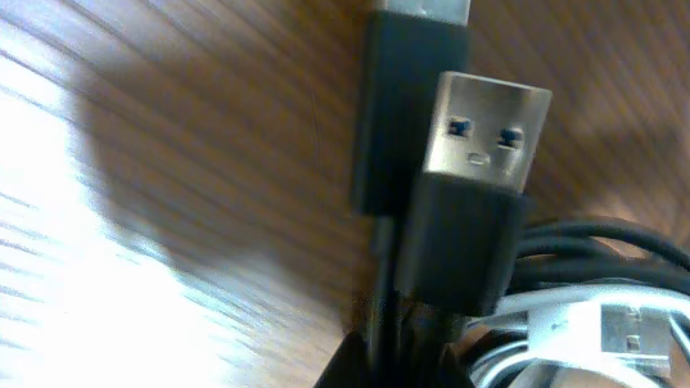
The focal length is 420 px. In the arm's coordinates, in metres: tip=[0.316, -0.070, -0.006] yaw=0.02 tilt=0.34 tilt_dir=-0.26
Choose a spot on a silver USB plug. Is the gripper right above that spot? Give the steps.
Silver USB plug: pixel (488, 111)
Where the gripper would land: (392, 357)
Offset right in the picture ≈ 0.008 m
Offset up in the picture ≈ 0.061 m
Picture right, in the arm's axes = (cos(yaw), sin(yaw)) = (cos(0.02), sin(0.02)) = (1.000, 0.020)
Picture up, in the arm's axes = (-sin(yaw), cos(yaw)) = (-0.020, 1.000)
Move = offset right × picture right + offset up × picture up = 0.008 × (1.000, 0.020) + 0.061 × (-0.020, 1.000) = (0.007, 0.061) m
New position = tip + move = (0.316, -0.070) + (0.007, 0.061) = (0.323, -0.009) m
Distance to move = √(0.007² + 0.061²) = 0.061 m
Lined up (within 0.02 m)? 0.061 ≥ 0.02, so no
